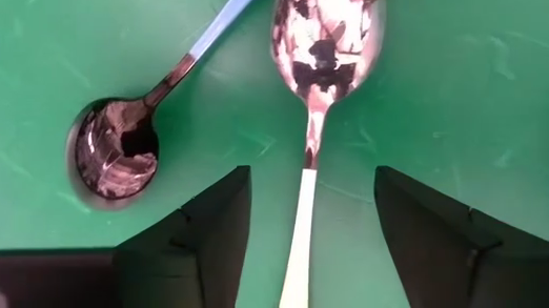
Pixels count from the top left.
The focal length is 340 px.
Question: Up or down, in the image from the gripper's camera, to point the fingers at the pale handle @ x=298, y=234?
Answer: down

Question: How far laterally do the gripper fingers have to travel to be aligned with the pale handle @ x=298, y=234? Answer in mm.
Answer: left by 4

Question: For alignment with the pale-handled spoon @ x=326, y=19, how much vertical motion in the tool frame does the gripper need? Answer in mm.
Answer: up by 50

